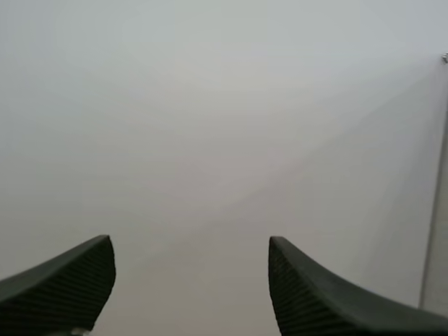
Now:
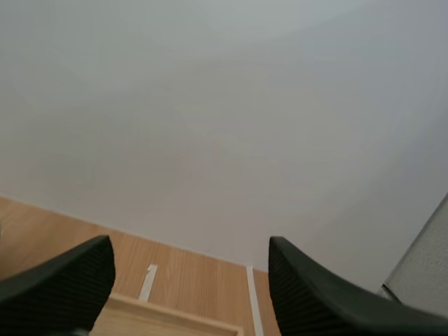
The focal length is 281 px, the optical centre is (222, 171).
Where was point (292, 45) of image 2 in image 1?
[234, 214]
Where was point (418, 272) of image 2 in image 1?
out of view
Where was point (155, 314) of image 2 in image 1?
out of view
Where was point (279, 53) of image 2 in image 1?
[225, 222]
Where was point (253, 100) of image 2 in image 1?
[215, 266]
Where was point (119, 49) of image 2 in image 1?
hidden
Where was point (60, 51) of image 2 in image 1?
hidden
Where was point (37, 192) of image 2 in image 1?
out of view
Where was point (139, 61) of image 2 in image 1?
hidden
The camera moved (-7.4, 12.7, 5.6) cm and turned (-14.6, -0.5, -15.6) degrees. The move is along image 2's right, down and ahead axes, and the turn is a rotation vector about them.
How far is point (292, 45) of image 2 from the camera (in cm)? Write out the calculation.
Same point in image 1: (234, 214)
Lens distortion: small
With the camera's turn undone = (234, 214) rotated by (14.6, 0.5, 15.6) degrees = (234, 145)
Parallax in y = 145 - 45 = 100 px
Pixels from centre = 145 - 171 = -26 px
Depth = (focal length * move down - pixels from centre * move ahead) / parallax = (281 * 12.7 - (-26) * 5.6) / 100 = (3568.7 - (-145.6)) / 100 = 3714.3 / 100 = 37.1 cm
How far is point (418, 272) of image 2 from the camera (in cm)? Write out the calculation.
Same point in image 1: out of view, so can't triangulate
Depth by eye ~ 48.0 cm
